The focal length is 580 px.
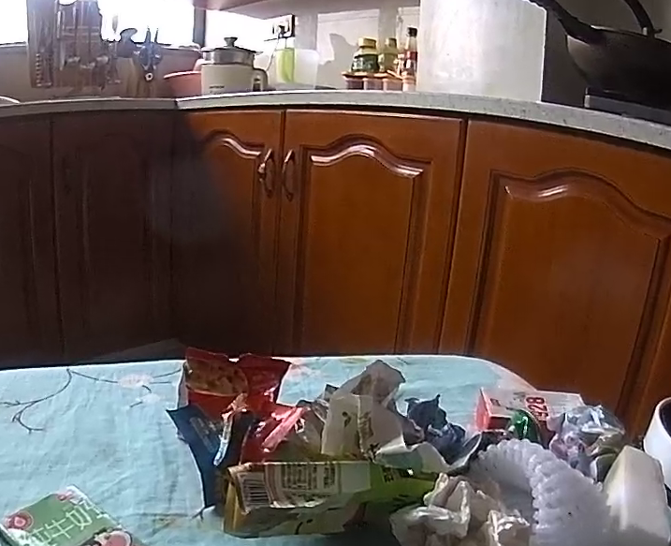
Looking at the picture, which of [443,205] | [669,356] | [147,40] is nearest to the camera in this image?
[669,356]

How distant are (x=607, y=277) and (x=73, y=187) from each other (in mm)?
1213

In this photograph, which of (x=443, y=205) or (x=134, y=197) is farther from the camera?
(x=134, y=197)

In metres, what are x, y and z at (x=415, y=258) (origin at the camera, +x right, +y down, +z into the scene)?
(0.151, -0.031, 1.127)

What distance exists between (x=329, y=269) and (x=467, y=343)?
1.233 feet

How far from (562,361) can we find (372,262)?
44.5 cm

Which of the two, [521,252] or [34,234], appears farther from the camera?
[34,234]

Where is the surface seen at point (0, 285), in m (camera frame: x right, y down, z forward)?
(-0.821, -0.007, 1.299)

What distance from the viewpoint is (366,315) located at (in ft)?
4.036

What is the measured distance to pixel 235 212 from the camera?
151.5 centimetres

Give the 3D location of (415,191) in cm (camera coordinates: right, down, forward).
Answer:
(15.2, -15.7, 110.9)

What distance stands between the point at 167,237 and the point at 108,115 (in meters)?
0.385

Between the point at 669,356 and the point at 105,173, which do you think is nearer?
the point at 669,356

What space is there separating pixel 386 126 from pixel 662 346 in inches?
25.35

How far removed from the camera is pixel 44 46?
65.57 inches

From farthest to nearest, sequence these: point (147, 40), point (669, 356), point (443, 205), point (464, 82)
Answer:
point (147, 40) → point (464, 82) → point (443, 205) → point (669, 356)

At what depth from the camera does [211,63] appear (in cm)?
189.2

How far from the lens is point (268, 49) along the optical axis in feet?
7.286

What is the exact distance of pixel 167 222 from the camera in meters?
1.587

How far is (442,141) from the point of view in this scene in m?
1.053

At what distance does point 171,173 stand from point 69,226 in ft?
1.031

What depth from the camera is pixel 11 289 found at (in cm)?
132.0

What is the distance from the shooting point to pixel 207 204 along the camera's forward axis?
158.9 cm
